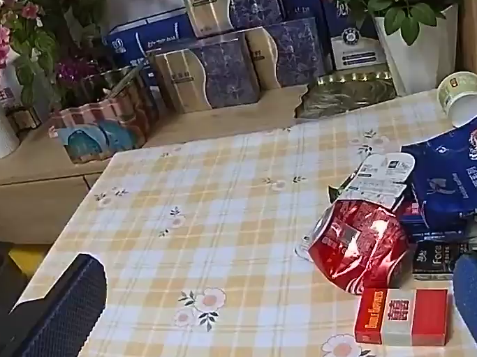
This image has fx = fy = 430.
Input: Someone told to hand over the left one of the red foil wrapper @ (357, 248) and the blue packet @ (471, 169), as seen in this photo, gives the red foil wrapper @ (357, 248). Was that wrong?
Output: No.
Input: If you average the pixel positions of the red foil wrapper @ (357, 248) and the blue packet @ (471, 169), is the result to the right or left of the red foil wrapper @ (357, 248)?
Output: Right.
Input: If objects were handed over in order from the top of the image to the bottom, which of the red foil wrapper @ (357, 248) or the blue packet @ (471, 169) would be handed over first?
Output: The blue packet.
